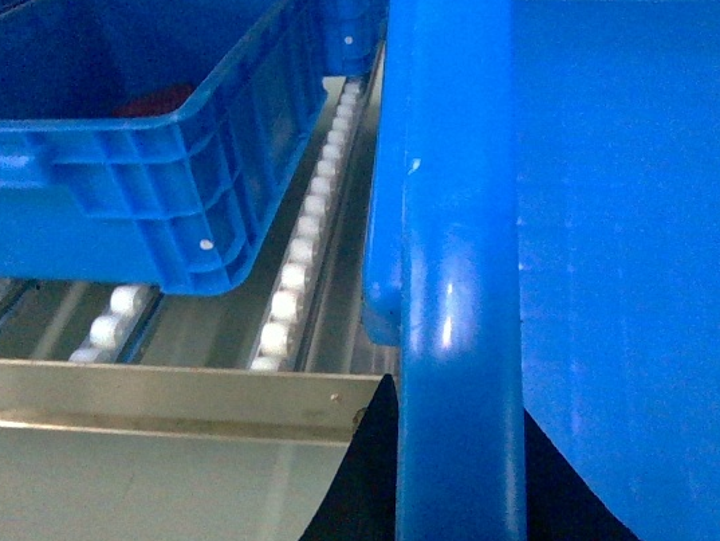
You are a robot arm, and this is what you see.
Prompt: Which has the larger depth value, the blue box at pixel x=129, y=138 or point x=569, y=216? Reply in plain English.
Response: I think the blue box at pixel x=129, y=138.

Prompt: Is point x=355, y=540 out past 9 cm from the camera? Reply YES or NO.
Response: NO

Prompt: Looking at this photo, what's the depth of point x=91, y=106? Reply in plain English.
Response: Around 74.4 cm.

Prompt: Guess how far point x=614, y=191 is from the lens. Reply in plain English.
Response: Its depth is about 24.7 cm.

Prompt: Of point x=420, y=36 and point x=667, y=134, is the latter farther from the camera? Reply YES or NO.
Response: YES

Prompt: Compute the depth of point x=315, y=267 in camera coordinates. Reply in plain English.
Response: It's about 52.7 cm away.

